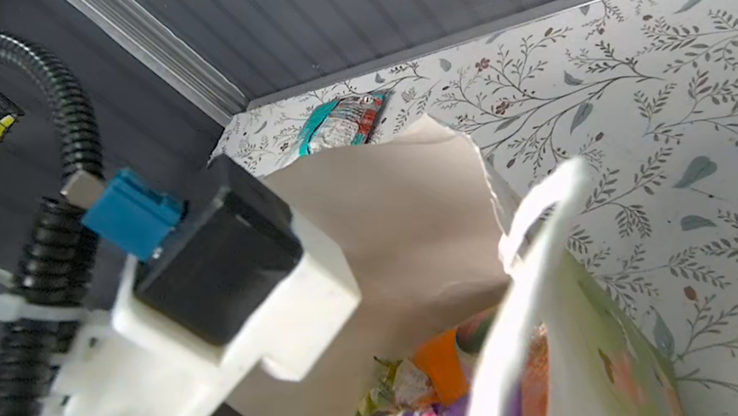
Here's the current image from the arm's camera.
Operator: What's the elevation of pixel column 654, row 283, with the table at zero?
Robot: Measured up from the table, pixel column 654, row 283 is at 0.0 inches.
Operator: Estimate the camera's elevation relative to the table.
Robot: The lens's height over the table is 14.7 inches.
